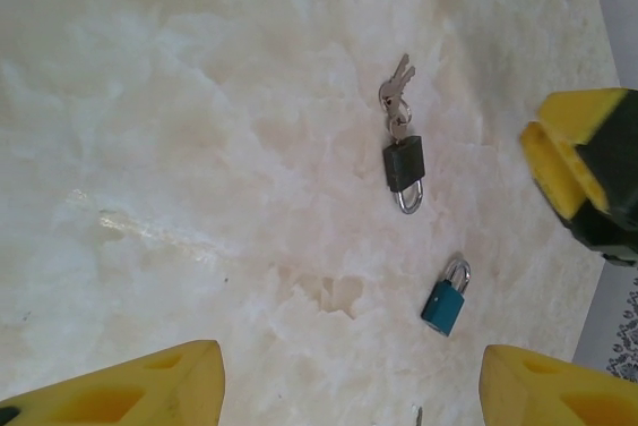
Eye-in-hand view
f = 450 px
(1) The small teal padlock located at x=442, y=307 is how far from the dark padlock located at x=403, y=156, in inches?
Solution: 5.5 inches
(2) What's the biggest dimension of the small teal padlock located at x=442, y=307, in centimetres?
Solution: 6.4 centimetres
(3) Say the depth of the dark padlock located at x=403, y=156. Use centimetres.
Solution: 28.6 centimetres
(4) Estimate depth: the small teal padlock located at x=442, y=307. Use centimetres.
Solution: 35.6 centimetres
